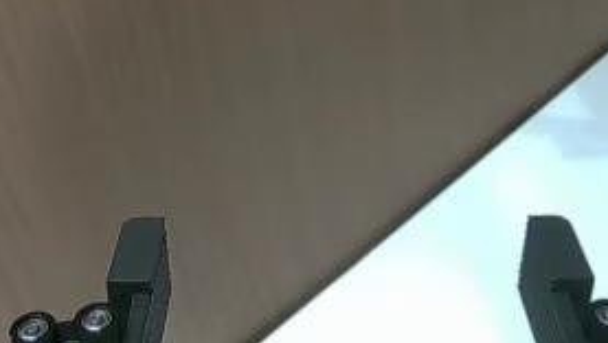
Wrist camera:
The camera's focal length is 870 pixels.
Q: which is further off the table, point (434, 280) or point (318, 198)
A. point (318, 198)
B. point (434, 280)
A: A
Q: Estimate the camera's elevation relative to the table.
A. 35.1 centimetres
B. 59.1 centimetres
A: A
